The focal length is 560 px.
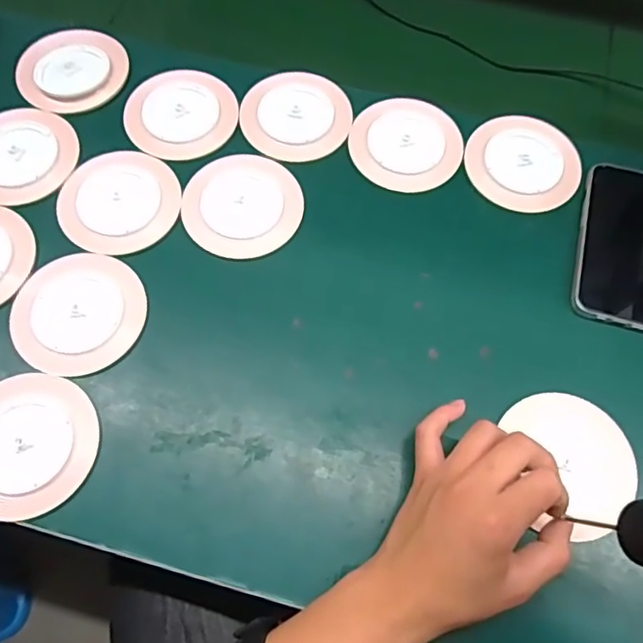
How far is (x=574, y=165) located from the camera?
497 mm

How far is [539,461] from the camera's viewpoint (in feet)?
1.128

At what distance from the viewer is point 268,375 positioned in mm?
428

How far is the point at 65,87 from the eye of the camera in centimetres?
52.4

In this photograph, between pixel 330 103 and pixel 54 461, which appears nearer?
pixel 54 461

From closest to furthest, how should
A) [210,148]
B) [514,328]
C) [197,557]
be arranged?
[197,557]
[514,328]
[210,148]

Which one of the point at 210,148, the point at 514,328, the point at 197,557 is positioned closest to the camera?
the point at 197,557

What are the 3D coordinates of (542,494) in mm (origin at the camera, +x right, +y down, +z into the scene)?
(127, 99, 322)

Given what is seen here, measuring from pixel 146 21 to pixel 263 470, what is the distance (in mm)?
471

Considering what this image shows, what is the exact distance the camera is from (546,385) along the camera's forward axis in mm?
428

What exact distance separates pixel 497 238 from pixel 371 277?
115 millimetres

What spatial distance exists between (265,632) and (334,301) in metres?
0.236

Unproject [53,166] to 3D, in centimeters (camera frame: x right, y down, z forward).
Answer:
(-23.5, -13.6, 49.1)

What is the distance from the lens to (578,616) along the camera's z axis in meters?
0.375

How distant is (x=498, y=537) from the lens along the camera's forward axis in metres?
0.310

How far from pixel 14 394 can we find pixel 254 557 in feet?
0.692

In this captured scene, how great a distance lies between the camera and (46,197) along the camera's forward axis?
481 mm

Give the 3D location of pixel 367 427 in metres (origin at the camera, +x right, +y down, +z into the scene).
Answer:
(0.034, 0.079, 0.415)

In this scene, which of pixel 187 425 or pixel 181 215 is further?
pixel 181 215

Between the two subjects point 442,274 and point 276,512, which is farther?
point 442,274

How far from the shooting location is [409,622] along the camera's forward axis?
322 millimetres

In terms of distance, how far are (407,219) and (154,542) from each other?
1.044 feet

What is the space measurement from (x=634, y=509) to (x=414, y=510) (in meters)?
0.125
